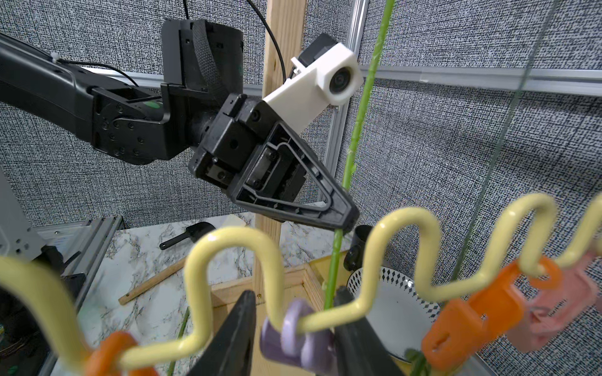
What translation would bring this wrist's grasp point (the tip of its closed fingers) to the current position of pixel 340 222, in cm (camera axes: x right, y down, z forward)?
(2.6, -2.9, 2.6)

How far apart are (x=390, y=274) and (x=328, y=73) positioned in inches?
20.88

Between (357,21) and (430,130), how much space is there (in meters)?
0.409

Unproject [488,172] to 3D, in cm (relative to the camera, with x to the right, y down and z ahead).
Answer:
(38.9, -2.0, 42.0)

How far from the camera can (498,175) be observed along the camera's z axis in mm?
405

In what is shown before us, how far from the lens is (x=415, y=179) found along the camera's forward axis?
1.852 ft

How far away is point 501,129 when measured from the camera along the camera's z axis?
1.291 feet

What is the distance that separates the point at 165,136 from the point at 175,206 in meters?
0.608

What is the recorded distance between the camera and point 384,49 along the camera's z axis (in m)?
0.616

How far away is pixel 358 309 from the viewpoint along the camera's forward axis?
7.6cm

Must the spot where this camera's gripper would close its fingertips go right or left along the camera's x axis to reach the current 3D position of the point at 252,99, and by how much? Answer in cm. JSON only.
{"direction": "left", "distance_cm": 2.8}

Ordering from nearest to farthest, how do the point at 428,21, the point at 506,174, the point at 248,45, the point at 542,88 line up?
the point at 542,88 < the point at 506,174 < the point at 428,21 < the point at 248,45

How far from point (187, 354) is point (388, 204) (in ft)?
2.181

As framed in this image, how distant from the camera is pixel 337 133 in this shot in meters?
0.819

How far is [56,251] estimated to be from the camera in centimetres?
37.0

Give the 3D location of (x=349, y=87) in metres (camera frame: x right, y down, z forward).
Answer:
(0.043, -0.069, 0.162)

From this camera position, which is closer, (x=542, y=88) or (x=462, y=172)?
(x=542, y=88)

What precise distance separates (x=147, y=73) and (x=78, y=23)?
144mm

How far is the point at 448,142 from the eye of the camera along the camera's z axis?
483mm

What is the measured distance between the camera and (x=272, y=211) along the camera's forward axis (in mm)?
144

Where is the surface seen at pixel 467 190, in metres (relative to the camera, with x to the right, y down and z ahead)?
(0.378, 0.016, 0.455)

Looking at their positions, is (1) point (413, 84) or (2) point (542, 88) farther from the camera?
(1) point (413, 84)

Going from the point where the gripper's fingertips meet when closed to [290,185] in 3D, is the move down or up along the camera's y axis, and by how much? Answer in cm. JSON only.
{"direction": "up", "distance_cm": 4.9}

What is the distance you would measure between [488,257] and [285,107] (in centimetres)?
14.3

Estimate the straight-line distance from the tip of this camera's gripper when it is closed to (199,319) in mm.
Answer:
40

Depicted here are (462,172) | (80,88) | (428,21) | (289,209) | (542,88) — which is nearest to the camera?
(289,209)

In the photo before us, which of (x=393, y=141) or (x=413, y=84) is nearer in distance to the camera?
(x=413, y=84)
